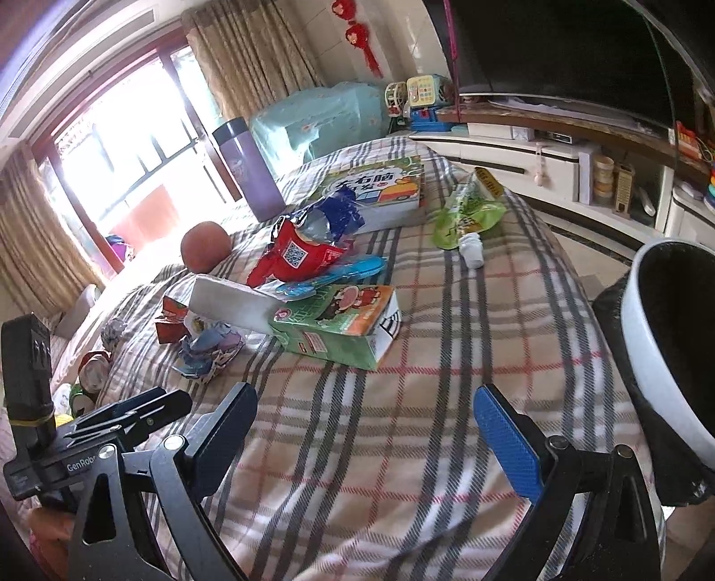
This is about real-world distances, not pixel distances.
Pixel [424, 518] from pixel [295, 394], distance? Roughly is fine. Don't use digits.
Four inches
what depth is pixel [301, 497] at
Roughly is fine. Don't use digits.
Five inches
Looking at this photo, what's the depth of pixel [295, 394]? Roughly is fine. Don't use digits.
Seven inches
Please compute the straight-line distance between pixel [301, 497] and pixel [481, 135]. Roughly is fine. Don't use digits.
Fifty-four inches
How far does the camera sit from pixel [481, 135]? Roughly is fine. Don't use digits.
Thirty-nine inches
